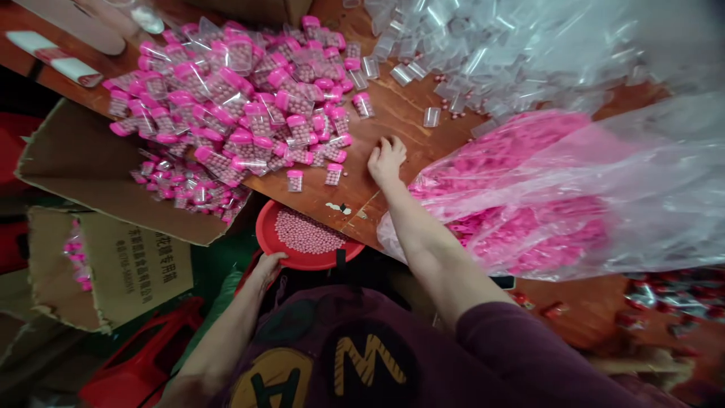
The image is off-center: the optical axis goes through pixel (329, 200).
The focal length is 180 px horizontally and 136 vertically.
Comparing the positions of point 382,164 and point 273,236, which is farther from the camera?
point 273,236

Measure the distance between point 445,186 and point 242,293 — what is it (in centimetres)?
57.0

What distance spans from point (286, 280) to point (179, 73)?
60.1cm

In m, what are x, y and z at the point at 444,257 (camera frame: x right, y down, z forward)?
(0.162, 0.106, 0.252)

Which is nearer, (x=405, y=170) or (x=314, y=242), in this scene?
(x=405, y=170)

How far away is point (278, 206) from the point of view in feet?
1.897

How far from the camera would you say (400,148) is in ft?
1.358

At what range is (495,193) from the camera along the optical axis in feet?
1.208

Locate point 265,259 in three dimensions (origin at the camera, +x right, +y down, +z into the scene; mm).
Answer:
(-165, 202, 465)

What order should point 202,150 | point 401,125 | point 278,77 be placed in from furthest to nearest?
point 401,125 → point 202,150 → point 278,77

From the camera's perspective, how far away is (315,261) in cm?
56.2

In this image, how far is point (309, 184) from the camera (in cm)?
46.2

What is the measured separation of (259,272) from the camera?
17.07 inches

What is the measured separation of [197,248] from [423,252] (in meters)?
1.489

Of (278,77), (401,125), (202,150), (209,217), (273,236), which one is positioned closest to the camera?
(278,77)

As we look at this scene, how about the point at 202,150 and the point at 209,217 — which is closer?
the point at 202,150

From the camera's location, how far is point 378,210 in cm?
48.3

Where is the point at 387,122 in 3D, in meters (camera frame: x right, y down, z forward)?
(0.143, -0.259, 0.442)

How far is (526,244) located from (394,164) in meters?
0.422

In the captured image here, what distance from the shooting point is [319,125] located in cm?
38.4

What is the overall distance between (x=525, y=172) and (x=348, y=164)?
36.5cm

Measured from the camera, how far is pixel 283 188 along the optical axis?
0.461 meters

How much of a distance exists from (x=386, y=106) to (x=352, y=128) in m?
0.103
